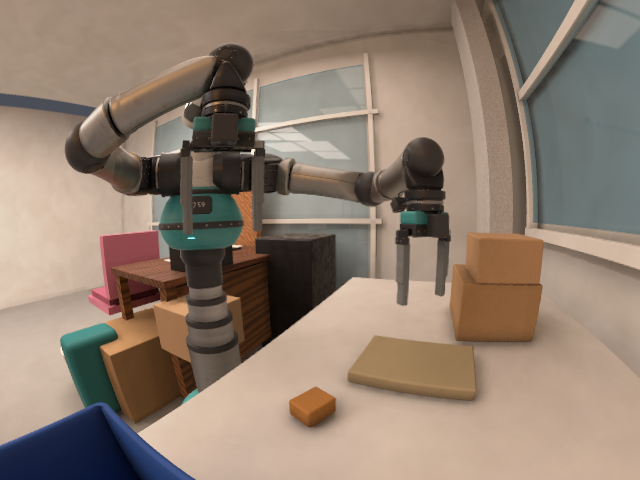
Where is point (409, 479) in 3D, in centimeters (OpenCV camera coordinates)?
(10.0, 26.8, 20.2)

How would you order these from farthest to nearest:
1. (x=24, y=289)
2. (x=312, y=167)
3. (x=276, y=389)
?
(x=24, y=289), (x=312, y=167), (x=276, y=389)

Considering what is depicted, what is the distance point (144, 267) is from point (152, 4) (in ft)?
6.42

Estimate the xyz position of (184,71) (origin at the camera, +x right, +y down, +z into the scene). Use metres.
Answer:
(-0.179, -0.222, 0.272)

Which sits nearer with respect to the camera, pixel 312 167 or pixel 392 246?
pixel 312 167

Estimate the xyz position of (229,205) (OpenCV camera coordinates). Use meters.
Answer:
(-0.231, -0.088, 0.652)

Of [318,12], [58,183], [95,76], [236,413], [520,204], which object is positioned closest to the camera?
[236,413]

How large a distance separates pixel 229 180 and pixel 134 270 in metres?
1.01

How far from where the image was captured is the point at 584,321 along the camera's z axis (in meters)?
0.59

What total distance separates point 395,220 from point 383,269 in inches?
15.97

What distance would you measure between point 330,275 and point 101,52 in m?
3.05

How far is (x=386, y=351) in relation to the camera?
47.6 cm

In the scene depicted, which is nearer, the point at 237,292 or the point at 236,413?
the point at 236,413

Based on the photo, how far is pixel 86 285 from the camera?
9.750 ft

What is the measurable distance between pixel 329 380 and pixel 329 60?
2.54 meters

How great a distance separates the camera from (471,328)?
1.685 feet

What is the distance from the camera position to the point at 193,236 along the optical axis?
0.60 meters

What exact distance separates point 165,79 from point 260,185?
20.3 centimetres

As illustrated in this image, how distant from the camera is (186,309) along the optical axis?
3.179 ft

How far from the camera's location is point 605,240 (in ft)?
1.54

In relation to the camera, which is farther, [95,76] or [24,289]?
[24,289]

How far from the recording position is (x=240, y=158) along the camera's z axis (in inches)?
25.06

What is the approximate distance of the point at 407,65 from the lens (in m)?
1.84
